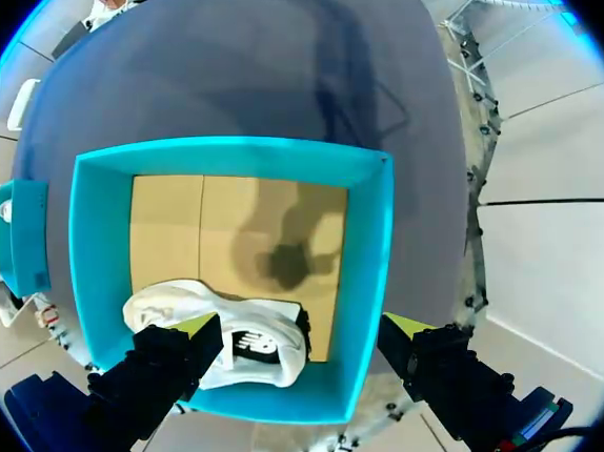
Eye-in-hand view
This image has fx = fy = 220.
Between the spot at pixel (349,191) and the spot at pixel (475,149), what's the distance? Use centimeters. Roughly 140.0 cm.
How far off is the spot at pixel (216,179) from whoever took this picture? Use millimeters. Roughly 308 mm.
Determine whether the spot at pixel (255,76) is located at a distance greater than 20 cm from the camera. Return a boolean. True
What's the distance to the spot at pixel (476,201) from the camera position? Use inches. Roughly 42.1 in.
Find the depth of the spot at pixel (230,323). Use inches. Roughly 8.9 in.
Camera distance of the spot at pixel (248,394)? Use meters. Roughly 0.220 m.
